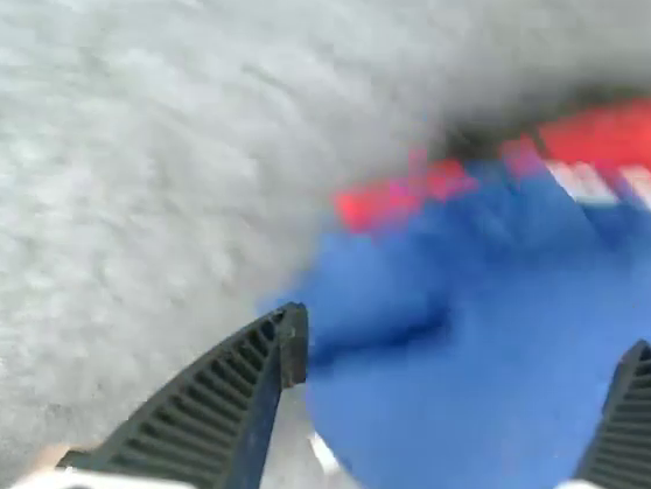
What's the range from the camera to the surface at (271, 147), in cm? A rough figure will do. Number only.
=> 22
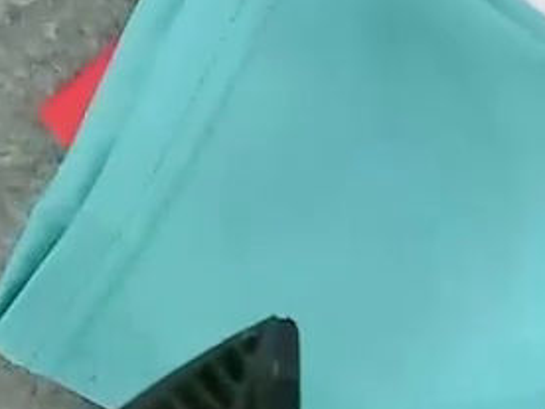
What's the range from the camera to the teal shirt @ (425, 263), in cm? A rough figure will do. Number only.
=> 21
